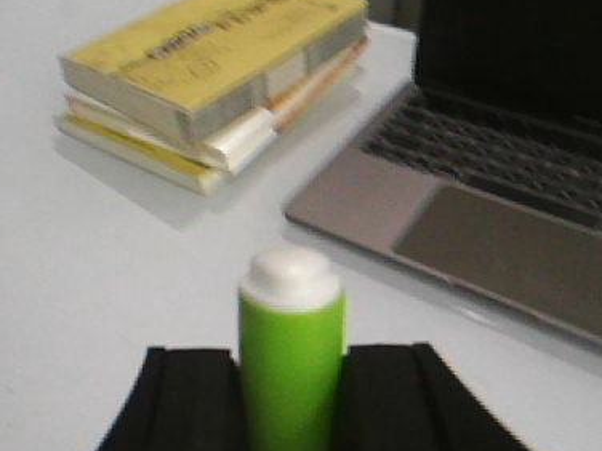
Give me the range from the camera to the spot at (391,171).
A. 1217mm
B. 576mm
B
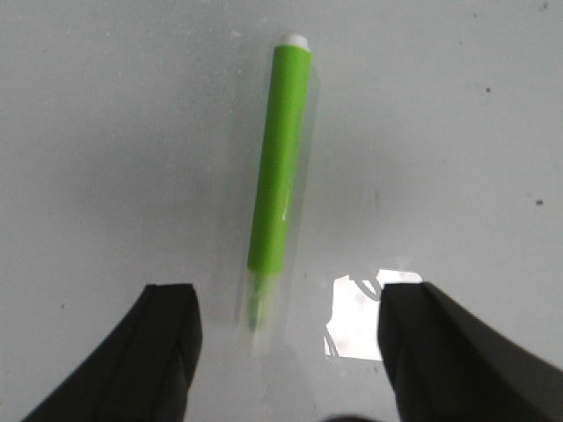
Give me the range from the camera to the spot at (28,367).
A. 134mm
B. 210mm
B
